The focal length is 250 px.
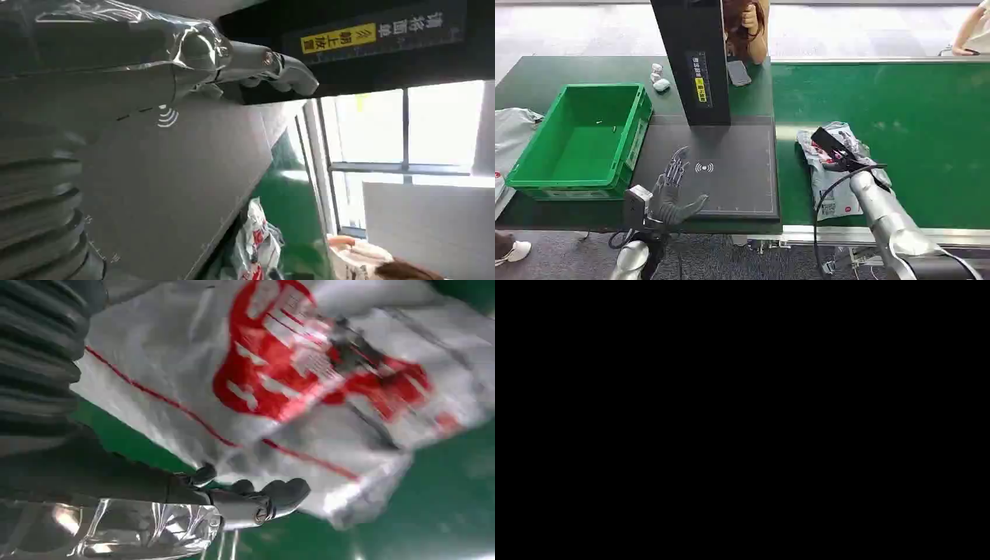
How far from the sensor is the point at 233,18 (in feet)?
1.205

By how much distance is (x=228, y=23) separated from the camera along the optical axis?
376mm

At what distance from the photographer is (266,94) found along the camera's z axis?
0.409 m
